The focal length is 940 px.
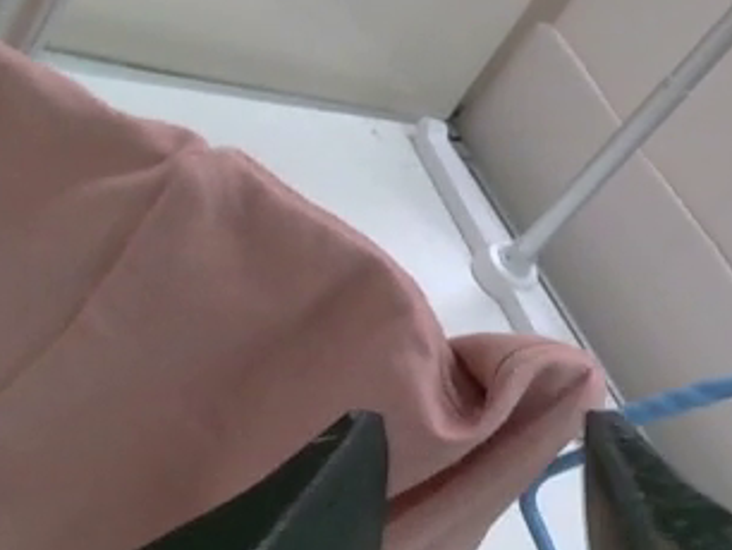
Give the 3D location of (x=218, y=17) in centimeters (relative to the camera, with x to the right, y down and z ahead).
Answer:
(-11.5, -20.6, 79.1)

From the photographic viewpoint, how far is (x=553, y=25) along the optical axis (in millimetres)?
983

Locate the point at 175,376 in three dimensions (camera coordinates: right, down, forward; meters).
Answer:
(-0.038, 0.021, 0.200)

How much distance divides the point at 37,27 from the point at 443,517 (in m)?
0.293

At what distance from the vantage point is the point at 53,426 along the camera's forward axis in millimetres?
208

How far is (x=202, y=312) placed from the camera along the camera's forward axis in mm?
194

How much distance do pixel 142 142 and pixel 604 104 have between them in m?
0.810

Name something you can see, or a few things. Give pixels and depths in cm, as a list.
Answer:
- pink t-shirt (32, 288): 20.0 cm

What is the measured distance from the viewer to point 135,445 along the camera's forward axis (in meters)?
0.207

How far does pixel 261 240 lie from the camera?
0.623 ft

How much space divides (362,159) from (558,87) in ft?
0.795

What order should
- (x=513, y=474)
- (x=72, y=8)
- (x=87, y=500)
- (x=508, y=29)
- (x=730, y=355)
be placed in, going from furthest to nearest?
(x=508, y=29) → (x=730, y=355) → (x=72, y=8) → (x=87, y=500) → (x=513, y=474)

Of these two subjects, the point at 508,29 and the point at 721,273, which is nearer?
the point at 721,273

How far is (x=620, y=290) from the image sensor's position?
926mm

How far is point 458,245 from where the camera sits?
0.881 meters

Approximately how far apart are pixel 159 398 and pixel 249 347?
2.3cm

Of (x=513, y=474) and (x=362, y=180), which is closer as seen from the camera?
(x=513, y=474)

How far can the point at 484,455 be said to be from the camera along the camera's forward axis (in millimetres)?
185
